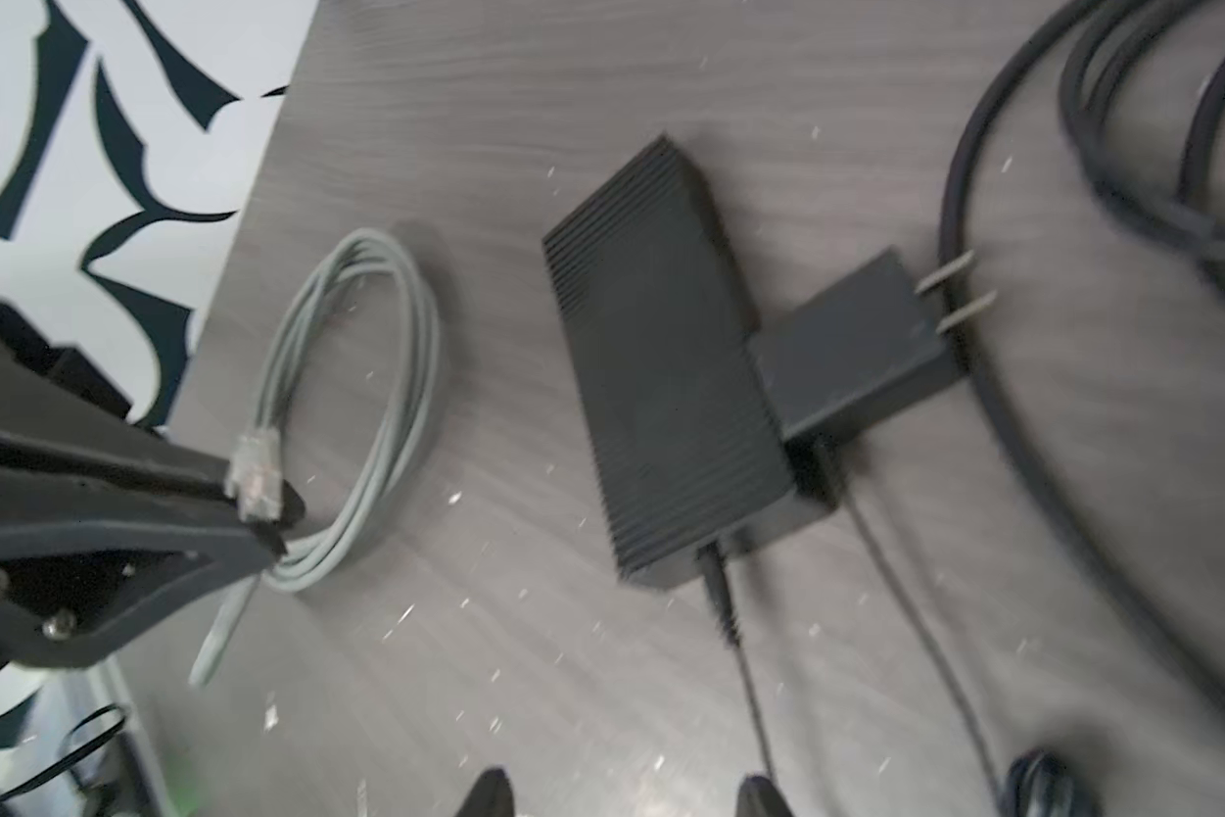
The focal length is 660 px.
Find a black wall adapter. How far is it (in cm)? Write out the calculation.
Location: (710, 402)
Opposite edges: (578, 382), (926, 303)
Apparent size = √((926 − 578)² + (382 − 303)²) = 357 px
Real size ≈ 11.8 cm
Distance = focal length × real size / apparent size = 660 × 11.8 / 357 = 21.8 cm
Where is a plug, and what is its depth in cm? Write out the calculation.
Location: (854, 357)
Opposite edges: (842, 279), (909, 405)
Apparent size = √((909 − 842)² + (405 − 279)²) = 143 px
Real size ≈ 3.8 cm
Distance = focal length × real size / apparent size = 660 × 3.8 / 143 = 17.5 cm
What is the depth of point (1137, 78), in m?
0.177
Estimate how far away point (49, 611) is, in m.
0.169
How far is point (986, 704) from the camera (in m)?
0.167
